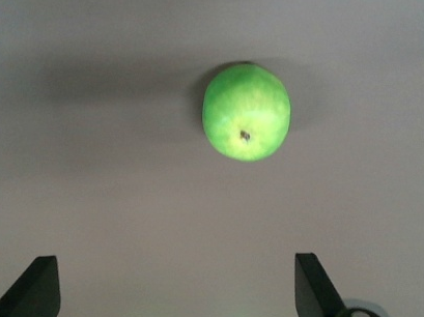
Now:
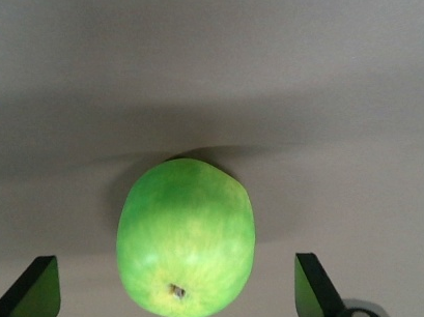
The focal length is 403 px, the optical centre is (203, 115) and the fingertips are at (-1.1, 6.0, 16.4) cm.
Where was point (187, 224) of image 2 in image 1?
[252, 92]
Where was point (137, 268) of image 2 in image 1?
[223, 119]
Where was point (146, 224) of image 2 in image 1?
[228, 93]
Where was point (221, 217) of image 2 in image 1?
[271, 89]
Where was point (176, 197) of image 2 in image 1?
[243, 79]
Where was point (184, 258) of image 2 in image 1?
[251, 110]
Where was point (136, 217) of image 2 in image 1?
[219, 91]
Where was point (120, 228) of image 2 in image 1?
[207, 104]
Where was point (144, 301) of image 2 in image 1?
[224, 144]
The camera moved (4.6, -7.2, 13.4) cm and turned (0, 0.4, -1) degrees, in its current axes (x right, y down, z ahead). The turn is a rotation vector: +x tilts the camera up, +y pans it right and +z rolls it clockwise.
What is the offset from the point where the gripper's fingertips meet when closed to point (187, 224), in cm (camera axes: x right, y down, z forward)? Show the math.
Match in image 1: (252, 92)
Lens distortion: small
With the camera's turn undone = (252, 92) rotated by (0, -0.4, 1) degrees = (250, 93)
Disparity in y = 93 − 224 = -131 px
Pixels from centre = 93 − 115 = -22 px
Depth = (focal length × move down − pixels from centre × move ahead) ÷ disparity = (403 × (-7.2) − (-22) × 13.4) ÷ (-131) = (-2901.6 − (-294.8)) ÷ (-131) = -2606.8 ÷ (-131) = 19.9 cm
Right of the camera = (x − centre x) × depth ÷ focal length = (187 − 203) × 19.9 ÷ 403 = -0.8 cm
Down from the camera = (y − centre y) × depth ÷ focal length = (224 − 115) × 19.9 ÷ 403 = 5.4 cm
From the fingertips = (right, down, depth) − fingertips = (-0.8, 5.4, 19.9) − (-1.1, 6.0, 16.4) = (0.3, -0.6, 3.5) cm
Between the fingers? no
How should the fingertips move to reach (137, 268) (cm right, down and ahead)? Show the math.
Match in image 1: (223, 119)
Lens distortion: small
With the camera's turn undone = (223, 119) rotated by (0, -0.4, 1) degrees = (220, 119)
Disparity in y = 119 − 268 = -149 px
Pixels from centre = 119 − 115 = 4 px
Depth = (focal length × move down − pixels from centre × move ahead) ÷ disparity = (403 × (-7.2) − 4 × 13.4) ÷ (-149) = (-2901.6 − 53.6) ÷ (-149) = -2955.2 ÷ (-149) = 19.8 cm
Right of the camera = (x − centre x) × depth ÷ focal length = (137 − 203) × 19.8 ÷ 403 = -3.2 cm
Down from the camera = (y − centre y) × depth ÷ focal length = (268 − 115) × 19.8 ÷ 403 = 7.5 cm
From the fingertips = (right, down, depth) − fingertips = (-3.2, 7.5, 19.8) − (-1.1, 6.0, 16.4) = (-2.1, 1.5, 3.4) cm
Between the fingers? no
